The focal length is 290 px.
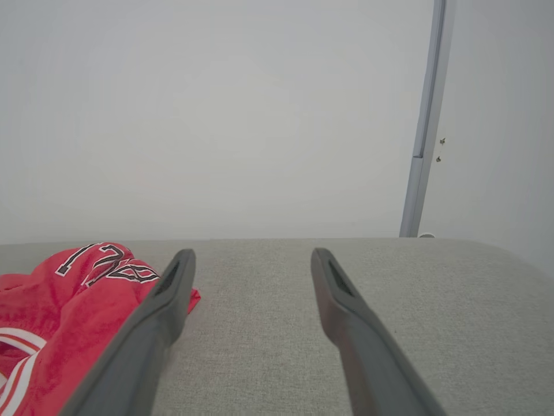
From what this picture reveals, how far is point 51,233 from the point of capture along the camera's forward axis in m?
0.658

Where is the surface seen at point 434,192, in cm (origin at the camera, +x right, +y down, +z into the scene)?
(35.2, -3.5, 67.7)

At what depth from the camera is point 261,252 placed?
1.441 feet

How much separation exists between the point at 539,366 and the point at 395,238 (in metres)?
0.250

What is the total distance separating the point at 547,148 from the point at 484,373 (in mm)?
614

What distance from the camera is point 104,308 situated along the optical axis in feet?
0.763

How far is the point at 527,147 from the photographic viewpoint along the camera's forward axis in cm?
64.1

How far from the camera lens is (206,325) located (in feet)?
0.967

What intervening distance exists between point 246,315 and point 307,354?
7.6 cm

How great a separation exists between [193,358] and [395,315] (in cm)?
21.1

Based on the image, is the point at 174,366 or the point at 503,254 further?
the point at 503,254

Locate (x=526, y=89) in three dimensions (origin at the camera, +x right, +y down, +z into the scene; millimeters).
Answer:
(493, -235, 598)

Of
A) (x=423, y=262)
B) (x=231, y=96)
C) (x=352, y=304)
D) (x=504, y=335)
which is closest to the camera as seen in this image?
(x=352, y=304)

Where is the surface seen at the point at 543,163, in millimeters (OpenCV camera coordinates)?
(570, -96, 653)

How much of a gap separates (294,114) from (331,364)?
0.451 m

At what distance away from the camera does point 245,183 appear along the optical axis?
0.623m

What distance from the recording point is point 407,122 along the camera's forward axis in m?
0.586

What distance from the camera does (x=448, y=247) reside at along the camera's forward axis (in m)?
0.474

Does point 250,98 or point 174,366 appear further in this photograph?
point 250,98

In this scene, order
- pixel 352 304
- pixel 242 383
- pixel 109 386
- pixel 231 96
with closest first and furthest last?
1. pixel 109 386
2. pixel 352 304
3. pixel 242 383
4. pixel 231 96

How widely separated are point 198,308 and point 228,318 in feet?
0.132

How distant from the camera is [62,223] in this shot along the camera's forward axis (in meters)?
0.648

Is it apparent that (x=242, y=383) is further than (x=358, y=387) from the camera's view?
Yes
